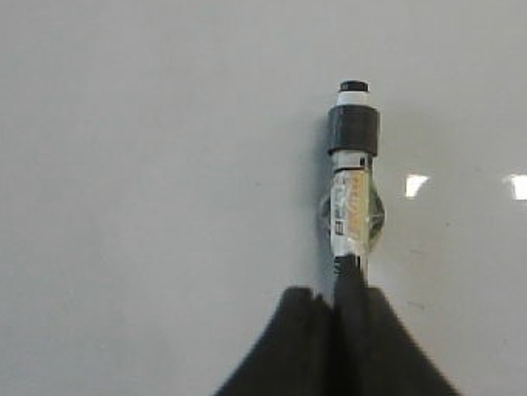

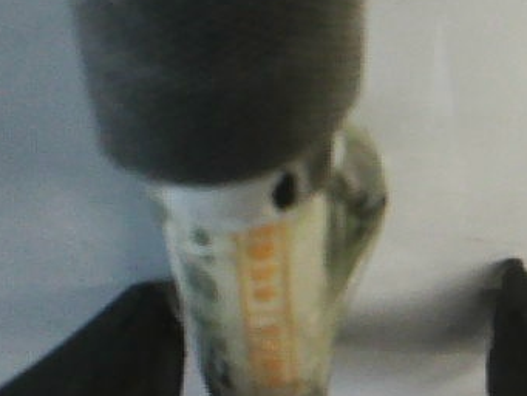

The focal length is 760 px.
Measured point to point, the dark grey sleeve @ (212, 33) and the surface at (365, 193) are 0.041 metres apart.
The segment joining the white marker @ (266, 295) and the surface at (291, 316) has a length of 0.006 metres.
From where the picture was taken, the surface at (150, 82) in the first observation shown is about 0.377 metres away.
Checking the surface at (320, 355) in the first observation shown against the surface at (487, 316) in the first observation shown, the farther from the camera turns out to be the surface at (487, 316) in the first observation shown.
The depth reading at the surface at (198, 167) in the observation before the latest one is 0.371 metres.
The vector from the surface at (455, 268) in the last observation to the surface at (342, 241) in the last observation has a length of 0.039 metres.
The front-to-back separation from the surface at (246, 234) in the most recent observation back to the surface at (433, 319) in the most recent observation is 0.061 metres.
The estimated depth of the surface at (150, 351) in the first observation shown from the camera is 0.368 metres.
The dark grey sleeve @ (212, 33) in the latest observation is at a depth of 0.055 metres.
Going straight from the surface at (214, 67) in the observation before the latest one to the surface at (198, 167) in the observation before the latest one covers 0.050 metres.
